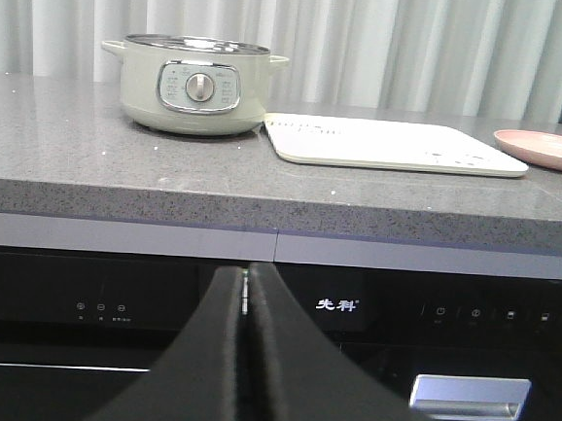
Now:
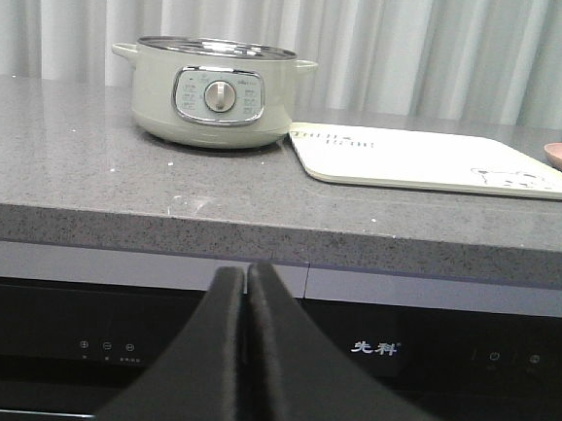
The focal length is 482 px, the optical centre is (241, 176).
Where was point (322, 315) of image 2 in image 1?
[289, 275]
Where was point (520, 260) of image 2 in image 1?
[457, 223]
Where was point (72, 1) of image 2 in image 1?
[62, 2]
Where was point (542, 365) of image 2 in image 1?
[481, 318]
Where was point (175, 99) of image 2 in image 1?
[159, 90]
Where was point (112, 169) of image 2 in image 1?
[103, 152]
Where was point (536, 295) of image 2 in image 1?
[473, 255]
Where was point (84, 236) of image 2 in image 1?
[80, 208]
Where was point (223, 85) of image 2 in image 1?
[202, 77]
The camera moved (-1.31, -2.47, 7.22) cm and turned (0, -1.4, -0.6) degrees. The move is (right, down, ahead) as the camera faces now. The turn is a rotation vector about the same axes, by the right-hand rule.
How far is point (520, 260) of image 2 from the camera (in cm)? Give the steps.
In image 1: (457, 223)
Lens distortion: small
Without the rotation = (457, 223) rotated by (0, 1.4, 0.6) degrees = (471, 226)
Parallax in x = 471 − 520 = -49 px
Pixels from centre = 471 − 241 = 230 px
Depth = (focal length × move right − pixels from centre × move ahead) / parallax = (482 × (-1.31) − 230 × 7.22) / (-49) = (-631.42 − 1660.6) / (-49) = -2292.02 / (-49) = 46.8 cm
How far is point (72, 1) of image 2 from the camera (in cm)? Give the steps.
In image 1: (62, 2)
Lens distortion: small
Without the rotation = (62, 2) rotated by (0, 1.4, 0.6) degrees = (77, 2)
Parallax in x = 77 − 72 = 5 px, too small to triangulate
Depth ≈ 103.1 cm
